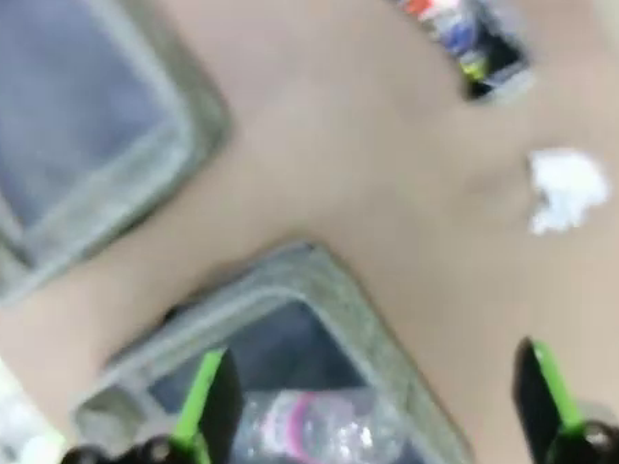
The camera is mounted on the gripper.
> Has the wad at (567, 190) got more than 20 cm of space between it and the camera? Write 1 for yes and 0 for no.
1
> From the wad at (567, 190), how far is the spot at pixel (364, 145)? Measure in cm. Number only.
14.3
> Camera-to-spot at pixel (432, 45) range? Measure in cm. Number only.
32.0
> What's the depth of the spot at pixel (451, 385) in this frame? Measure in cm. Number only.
38.7
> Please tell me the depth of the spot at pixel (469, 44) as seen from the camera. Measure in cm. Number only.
27.6
